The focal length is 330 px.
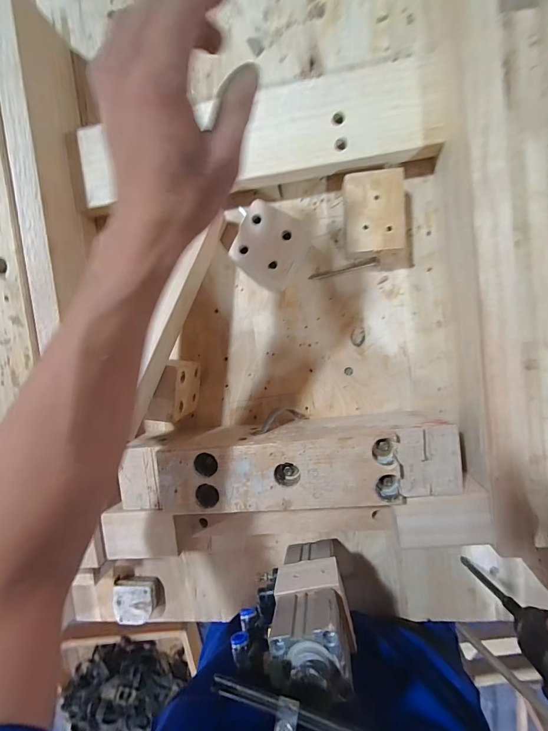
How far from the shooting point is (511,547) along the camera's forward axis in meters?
0.293

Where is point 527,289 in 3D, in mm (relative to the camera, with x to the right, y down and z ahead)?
(213, -64, 280)

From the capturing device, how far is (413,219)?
35.8 centimetres

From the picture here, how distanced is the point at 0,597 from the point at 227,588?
0.299m

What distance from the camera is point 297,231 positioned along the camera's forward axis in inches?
12.57

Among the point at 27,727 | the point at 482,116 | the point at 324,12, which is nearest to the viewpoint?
the point at 27,727

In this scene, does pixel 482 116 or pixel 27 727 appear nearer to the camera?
pixel 27 727

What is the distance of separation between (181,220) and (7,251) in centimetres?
24.8

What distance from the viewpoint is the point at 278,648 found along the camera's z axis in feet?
0.822

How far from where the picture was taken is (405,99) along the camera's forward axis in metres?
0.314

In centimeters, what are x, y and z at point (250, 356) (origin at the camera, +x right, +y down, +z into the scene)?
(-2.8, -1.0, 39.2)

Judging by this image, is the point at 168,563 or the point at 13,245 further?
the point at 168,563

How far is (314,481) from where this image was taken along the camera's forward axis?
1.005 feet

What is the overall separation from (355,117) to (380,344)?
8.93 inches

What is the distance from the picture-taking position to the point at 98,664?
50.60 inches

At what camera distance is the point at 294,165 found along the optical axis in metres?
0.332

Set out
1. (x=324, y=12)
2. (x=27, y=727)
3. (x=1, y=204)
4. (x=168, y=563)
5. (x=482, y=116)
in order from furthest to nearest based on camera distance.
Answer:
(x=168, y=563) > (x=324, y=12) > (x=1, y=204) > (x=482, y=116) > (x=27, y=727)

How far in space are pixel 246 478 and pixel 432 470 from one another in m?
0.171

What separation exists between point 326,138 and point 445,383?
0.920 ft

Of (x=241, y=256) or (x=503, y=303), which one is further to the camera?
(x=241, y=256)

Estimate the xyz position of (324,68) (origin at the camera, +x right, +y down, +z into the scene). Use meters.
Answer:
(0.054, -0.317, 0.356)

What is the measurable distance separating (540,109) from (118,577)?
25.72 inches

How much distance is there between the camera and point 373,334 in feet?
1.217
